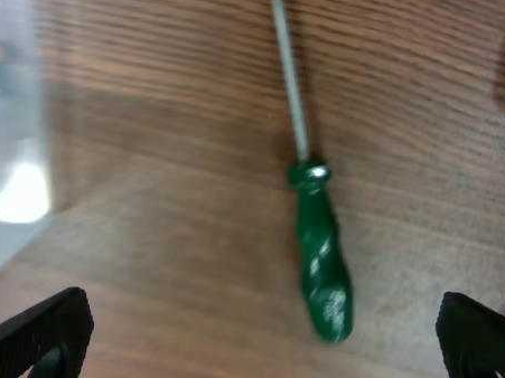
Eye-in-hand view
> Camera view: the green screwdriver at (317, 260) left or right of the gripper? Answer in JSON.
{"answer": "right"}
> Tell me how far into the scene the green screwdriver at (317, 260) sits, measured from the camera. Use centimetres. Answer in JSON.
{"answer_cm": 12.8}
